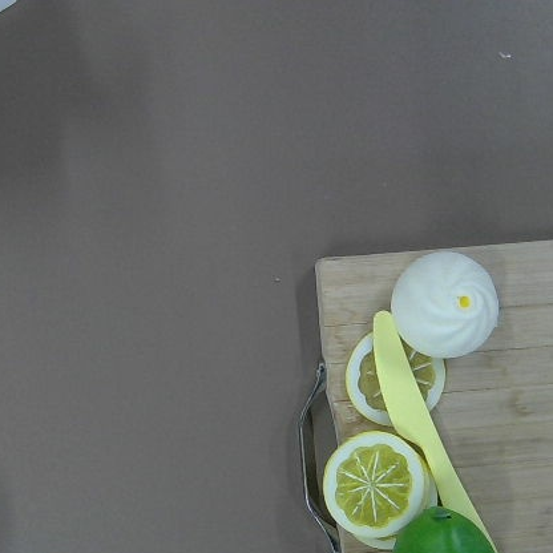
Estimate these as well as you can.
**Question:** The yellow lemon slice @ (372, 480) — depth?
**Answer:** About 13.5 in from the camera.

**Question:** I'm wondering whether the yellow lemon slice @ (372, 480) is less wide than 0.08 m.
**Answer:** yes

